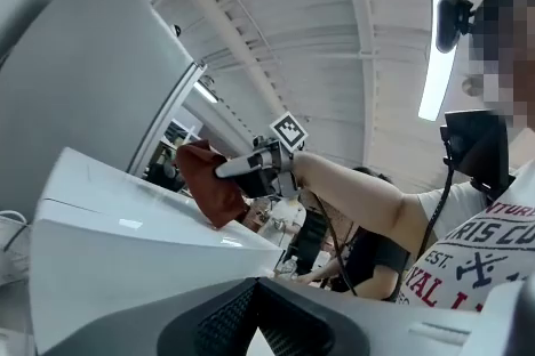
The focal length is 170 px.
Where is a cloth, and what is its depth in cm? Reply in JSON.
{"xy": [208, 183], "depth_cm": 29.2}
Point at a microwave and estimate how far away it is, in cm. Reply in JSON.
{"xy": [117, 252], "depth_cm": 11.4}
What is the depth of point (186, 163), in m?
0.28
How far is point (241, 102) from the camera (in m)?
3.19
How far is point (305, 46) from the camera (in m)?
1.49
